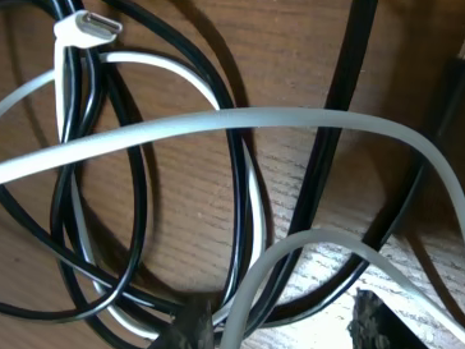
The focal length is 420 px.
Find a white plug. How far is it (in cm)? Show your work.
Position in the image: (86, 31)
Opposite edges: (88, 12), (88, 47)
Apparent size = 47 - 12 = 35 px
Actual size: about 1.0 cm
Distance = focal length * actual size / apparent size = 420 * 1.0 / 35 = 12.0 cm
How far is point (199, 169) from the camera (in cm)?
13.5
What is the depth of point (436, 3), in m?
0.098
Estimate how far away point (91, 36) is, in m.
0.117
